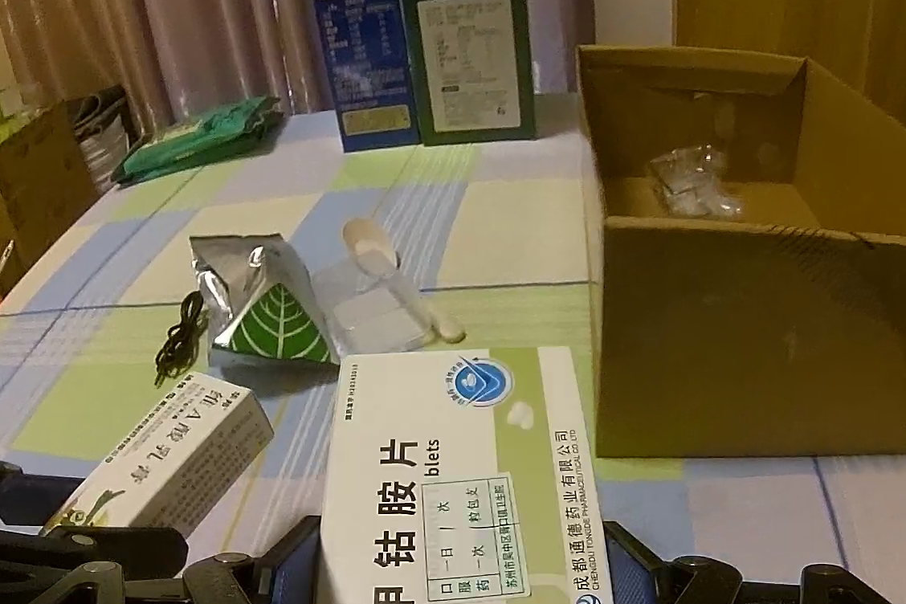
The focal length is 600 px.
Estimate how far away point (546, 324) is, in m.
0.381
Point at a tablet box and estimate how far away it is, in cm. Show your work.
Position in the image: (463, 516)
Endpoints: (321, 523), (602, 530)
Size in the image = √((602 − 321)² + (530 − 523)²) = 281 px
Actual size ≈ 6.2 cm
Depth = focal length × actual size ÷ size in the image = 600 × 6.2 ÷ 281 = 13.2 cm
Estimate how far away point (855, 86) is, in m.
0.649
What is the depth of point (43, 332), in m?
0.461
